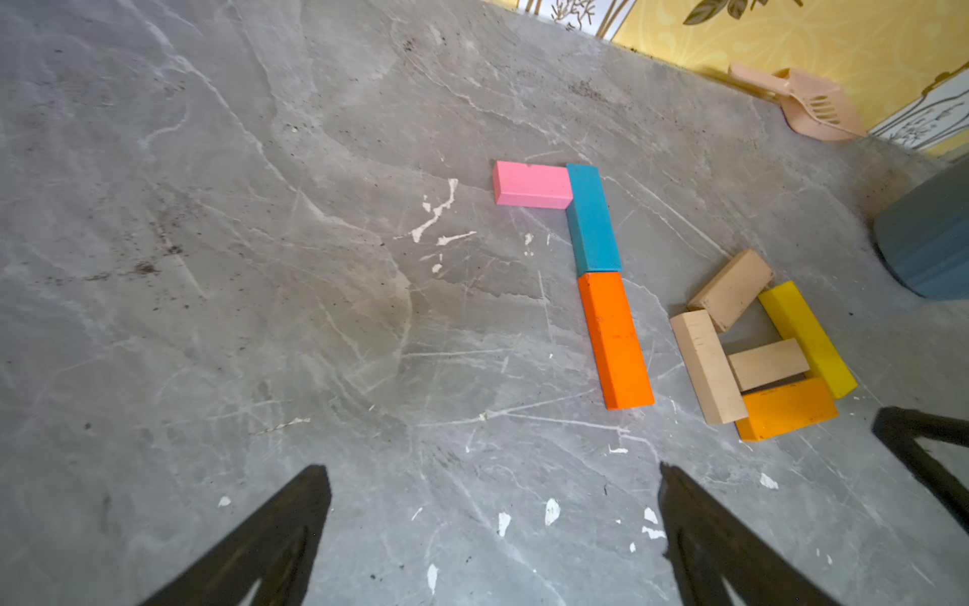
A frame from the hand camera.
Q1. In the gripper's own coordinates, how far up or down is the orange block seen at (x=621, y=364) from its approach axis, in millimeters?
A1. The gripper should go 54 millimeters down.

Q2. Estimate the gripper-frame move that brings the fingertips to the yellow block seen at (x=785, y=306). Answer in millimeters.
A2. The gripper should go 251 millimeters right, 50 millimeters down and 187 millimeters forward.

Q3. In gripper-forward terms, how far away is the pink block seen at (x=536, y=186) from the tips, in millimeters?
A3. Approximately 204 millimeters.

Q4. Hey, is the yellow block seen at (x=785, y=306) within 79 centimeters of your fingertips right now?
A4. Yes

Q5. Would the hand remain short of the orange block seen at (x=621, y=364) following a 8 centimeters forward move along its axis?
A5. Yes

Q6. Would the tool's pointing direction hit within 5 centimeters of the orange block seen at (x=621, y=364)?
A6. No

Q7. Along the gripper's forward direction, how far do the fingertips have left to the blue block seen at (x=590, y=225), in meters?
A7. 0.192 meters from the fingertips.

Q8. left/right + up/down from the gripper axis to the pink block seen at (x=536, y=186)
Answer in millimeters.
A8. The alignment correction needed for the pink block seen at (x=536, y=186) in the tool frame is 38 millimeters right and 39 millimeters up.

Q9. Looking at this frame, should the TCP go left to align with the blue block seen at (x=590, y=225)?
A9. No

